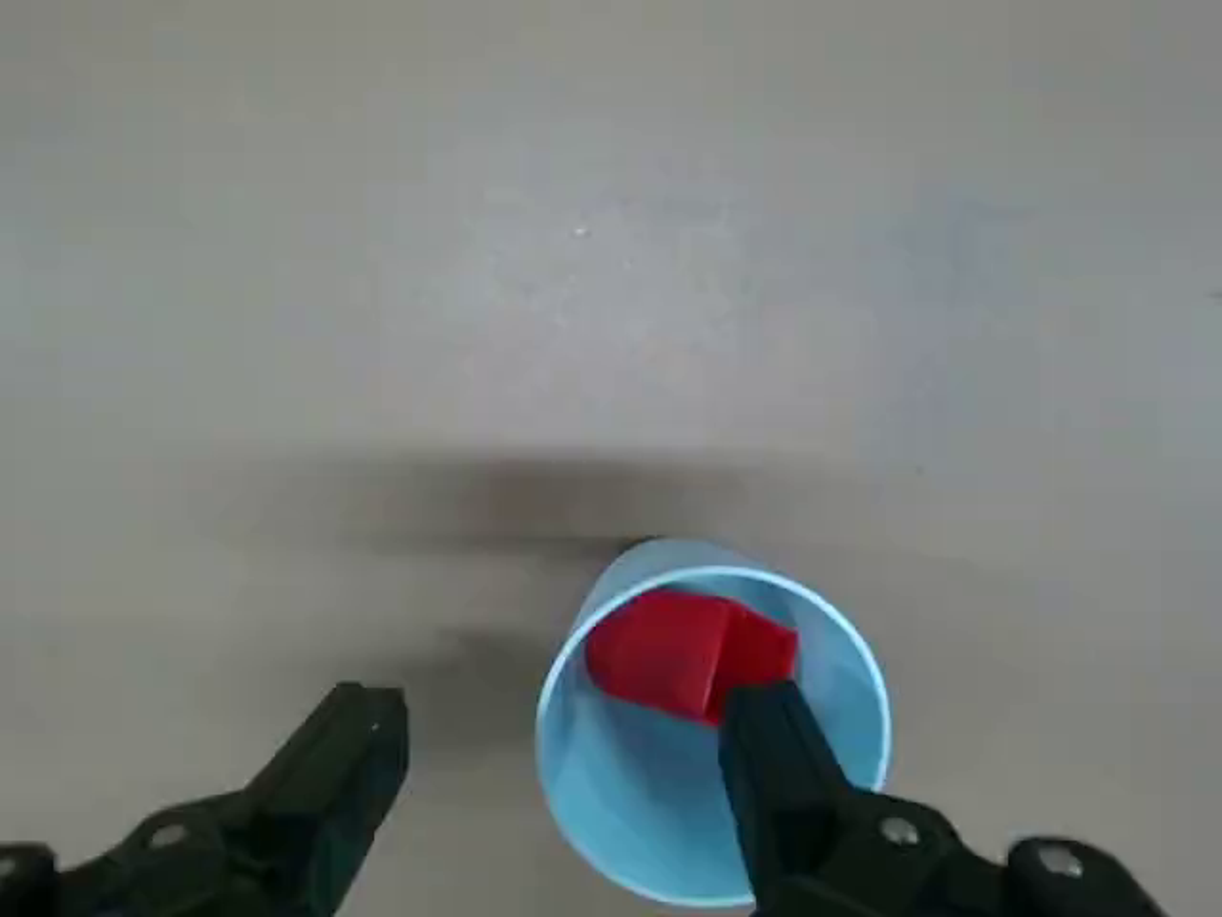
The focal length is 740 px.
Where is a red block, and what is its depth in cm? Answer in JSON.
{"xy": [688, 650], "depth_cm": 18.8}
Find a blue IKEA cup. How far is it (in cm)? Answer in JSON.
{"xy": [659, 812], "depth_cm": 18.5}
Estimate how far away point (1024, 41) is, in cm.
22.5
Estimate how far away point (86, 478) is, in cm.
22.4
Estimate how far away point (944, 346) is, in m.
0.233
